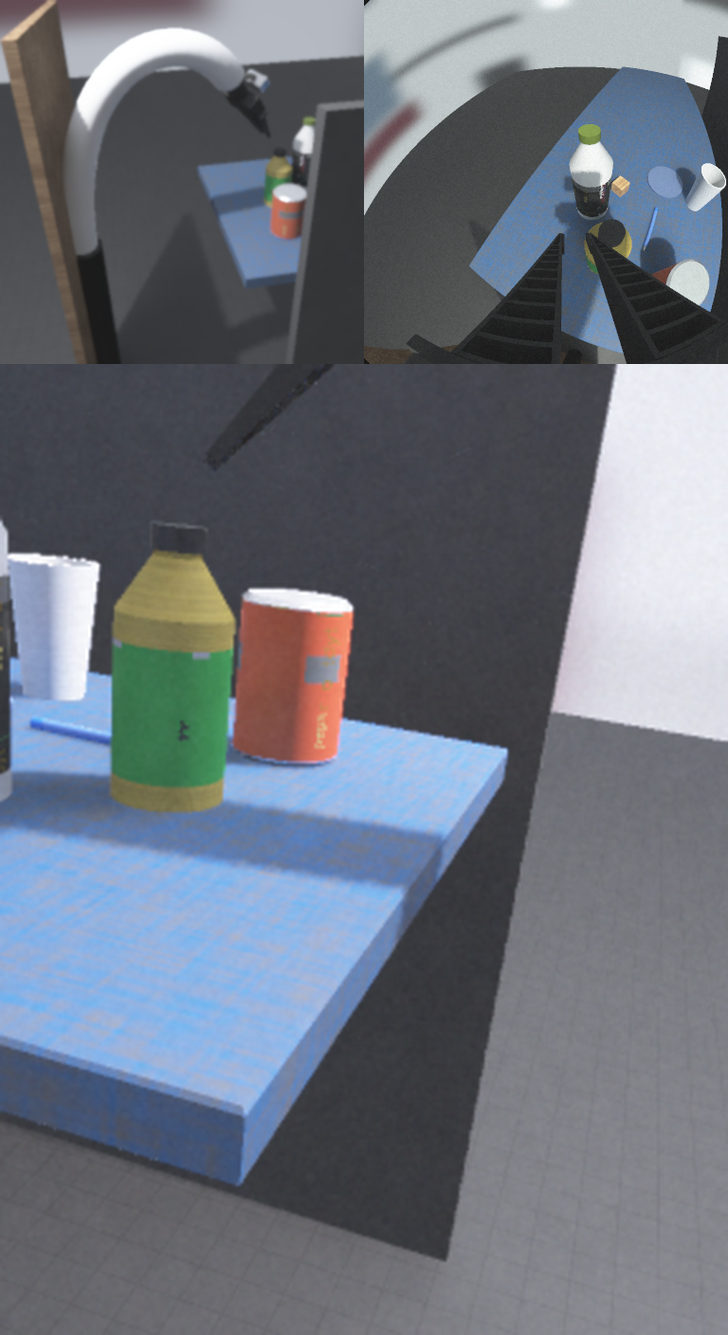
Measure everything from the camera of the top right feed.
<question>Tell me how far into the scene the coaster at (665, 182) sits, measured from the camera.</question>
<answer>It's 33.0 centimetres away.</answer>
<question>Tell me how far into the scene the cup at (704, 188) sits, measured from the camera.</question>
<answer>It's 20.9 centimetres away.</answer>
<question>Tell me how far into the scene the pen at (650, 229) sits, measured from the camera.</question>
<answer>It's 27.4 centimetres away.</answer>
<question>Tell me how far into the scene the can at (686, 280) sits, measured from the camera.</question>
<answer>It's 12.5 centimetres away.</answer>
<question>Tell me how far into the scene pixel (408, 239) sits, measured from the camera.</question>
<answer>It's 139.7 centimetres away.</answer>
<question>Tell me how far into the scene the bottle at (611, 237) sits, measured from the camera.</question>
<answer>It's 15.7 centimetres away.</answer>
